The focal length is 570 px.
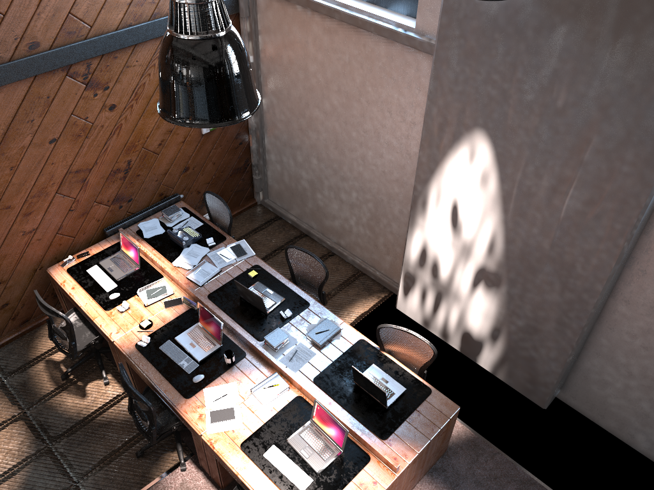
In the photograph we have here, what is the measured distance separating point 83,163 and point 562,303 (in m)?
4.85

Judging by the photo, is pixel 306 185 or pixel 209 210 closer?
pixel 209 210

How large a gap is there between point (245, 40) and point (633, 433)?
5793 mm

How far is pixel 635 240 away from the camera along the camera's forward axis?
4293 mm

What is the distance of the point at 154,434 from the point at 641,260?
4.25 metres

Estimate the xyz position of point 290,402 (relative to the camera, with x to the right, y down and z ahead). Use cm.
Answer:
(-32, 136, 489)

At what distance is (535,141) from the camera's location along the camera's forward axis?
4.26m

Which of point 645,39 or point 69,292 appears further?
point 69,292

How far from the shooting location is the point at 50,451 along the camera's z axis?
5308 millimetres

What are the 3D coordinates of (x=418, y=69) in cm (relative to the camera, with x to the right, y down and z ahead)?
(82, -159, 513)

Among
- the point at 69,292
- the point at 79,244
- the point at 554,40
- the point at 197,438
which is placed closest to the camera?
the point at 554,40

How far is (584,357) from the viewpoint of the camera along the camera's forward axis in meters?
5.35

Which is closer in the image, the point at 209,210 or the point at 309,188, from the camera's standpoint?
the point at 209,210

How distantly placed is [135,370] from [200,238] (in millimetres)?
1749

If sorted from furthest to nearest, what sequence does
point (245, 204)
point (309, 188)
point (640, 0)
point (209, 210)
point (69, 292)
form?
point (245, 204), point (309, 188), point (209, 210), point (69, 292), point (640, 0)

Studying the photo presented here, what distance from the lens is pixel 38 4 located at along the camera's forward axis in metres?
4.85

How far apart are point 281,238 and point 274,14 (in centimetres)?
284

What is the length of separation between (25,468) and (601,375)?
5.39 metres

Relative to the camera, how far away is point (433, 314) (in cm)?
612

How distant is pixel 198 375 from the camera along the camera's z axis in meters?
5.04

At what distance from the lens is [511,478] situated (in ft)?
17.0

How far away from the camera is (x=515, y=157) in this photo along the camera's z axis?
4.45 metres

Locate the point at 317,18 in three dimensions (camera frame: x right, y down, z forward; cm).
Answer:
(-10, -229, 571)
